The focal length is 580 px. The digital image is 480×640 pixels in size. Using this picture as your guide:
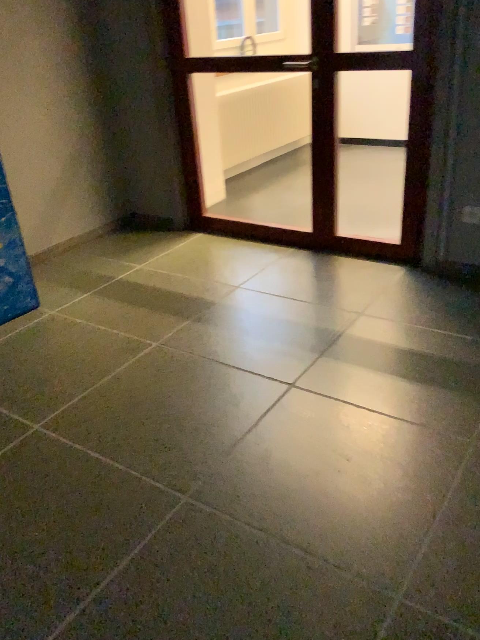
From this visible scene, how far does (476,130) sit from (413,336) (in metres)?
1.04

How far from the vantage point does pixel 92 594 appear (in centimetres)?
155

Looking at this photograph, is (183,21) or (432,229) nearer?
(432,229)

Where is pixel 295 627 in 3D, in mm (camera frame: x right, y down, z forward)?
(135, 746, 1428)

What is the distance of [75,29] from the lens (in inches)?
141

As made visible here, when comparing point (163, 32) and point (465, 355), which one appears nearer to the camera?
point (465, 355)

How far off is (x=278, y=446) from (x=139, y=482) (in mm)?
484

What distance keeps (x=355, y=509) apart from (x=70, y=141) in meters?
3.02

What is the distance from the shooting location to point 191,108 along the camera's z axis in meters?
3.78

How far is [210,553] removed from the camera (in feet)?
5.39

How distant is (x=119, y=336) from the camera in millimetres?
2786

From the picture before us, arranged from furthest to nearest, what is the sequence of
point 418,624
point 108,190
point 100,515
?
point 108,190 → point 100,515 → point 418,624

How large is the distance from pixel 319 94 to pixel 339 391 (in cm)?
176

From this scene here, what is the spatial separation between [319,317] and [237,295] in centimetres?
51

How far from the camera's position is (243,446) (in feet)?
6.67

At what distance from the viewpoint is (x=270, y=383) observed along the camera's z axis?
236cm

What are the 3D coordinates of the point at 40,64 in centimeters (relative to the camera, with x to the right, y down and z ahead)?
(-119, -152, 344)

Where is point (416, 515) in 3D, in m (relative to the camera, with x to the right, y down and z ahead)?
(0.51, 0.57, 1.70)

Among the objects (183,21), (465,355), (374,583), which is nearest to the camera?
(374,583)

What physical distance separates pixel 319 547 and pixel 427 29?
236 centimetres

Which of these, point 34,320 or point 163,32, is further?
point 163,32

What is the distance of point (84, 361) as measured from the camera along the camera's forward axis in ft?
8.57

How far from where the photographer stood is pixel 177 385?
2.39 metres
